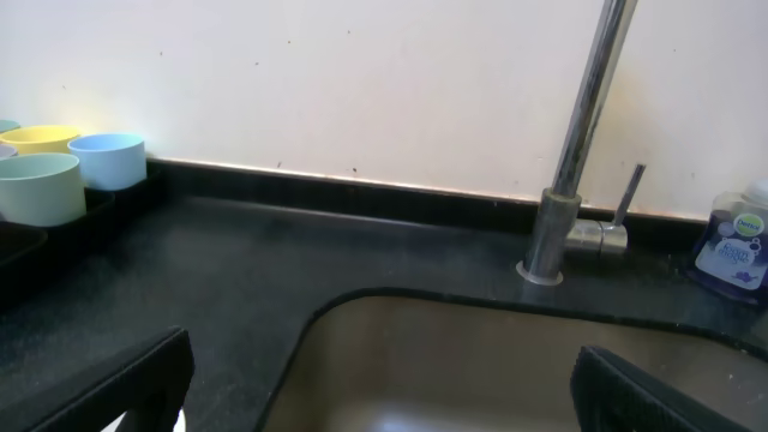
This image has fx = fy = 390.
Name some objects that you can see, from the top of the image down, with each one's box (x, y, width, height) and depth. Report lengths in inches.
- silver faucet: [517, 0, 129, 286]; 14.9 in
- yellow cup: [0, 126, 79, 29]; 18.8 in
- light blue cup: [67, 133, 79, 58]; 17.7 in
- light green cup: [0, 154, 86, 73]; 14.4 in
- black tray: [0, 167, 166, 143]; 13.2 in
- white object: [744, 178, 24, 28]; 15.2 in
- soap bottle: [689, 179, 79, 126]; 15.4 in
- sink basin: [262, 296, 506, 136]; 15.3 in

